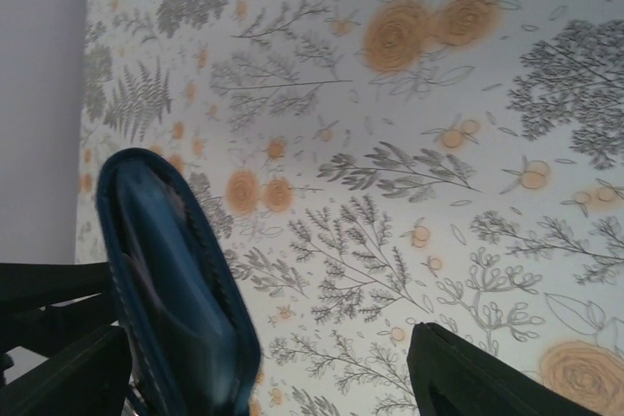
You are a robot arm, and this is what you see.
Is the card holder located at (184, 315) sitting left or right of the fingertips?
left
